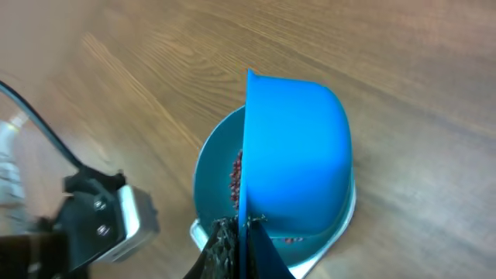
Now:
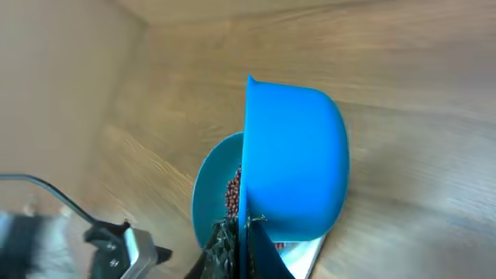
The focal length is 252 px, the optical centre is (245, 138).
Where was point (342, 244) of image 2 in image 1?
[350, 249]
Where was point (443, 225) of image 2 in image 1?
[474, 263]
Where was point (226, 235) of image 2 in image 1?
on the gripper
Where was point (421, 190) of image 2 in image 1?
[459, 219]
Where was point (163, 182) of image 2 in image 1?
[147, 122]
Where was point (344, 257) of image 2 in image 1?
[348, 263]
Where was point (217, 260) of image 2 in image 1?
on the gripper
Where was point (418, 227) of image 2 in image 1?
[443, 256]
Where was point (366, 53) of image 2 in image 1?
[440, 48]
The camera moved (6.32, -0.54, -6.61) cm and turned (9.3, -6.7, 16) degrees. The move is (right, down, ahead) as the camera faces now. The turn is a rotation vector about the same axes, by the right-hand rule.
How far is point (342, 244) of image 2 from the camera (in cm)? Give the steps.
Same point in image 1: (350, 249)
Lens distortion: small
Without the rotation = (350, 249) rotated by (-9.3, 6.7, -16) degrees = (435, 267)
Parallax in x = 435 - 342 = 93 px
Pixels from centre = 435 - 245 = 190 px
Depth = (focal length * move right - pixels from centre * move ahead) / parallax = (252 * 6.32 - 190 * (-6.61)) / 93 = (1592.64 - (-1255.9)) / 93 = 2848.54 / 93 = 30.6 cm
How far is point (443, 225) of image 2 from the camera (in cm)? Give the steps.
Same point in image 1: (474, 263)
Lens distortion: small
Without the rotation = (474, 263) rotated by (-9.3, 6.7, -16) degrees = (599, 249)
Parallax in x = 599 - 443 = 156 px
Pixels from centre = 599 - 245 = 354 px
Depth = (focal length * move right - pixels from centre * move ahead) / parallax = (252 * 6.32 - 354 * (-6.61)) / 156 = (1592.64 - (-2339.94)) / 156 = 3932.58 / 156 = 25.2 cm
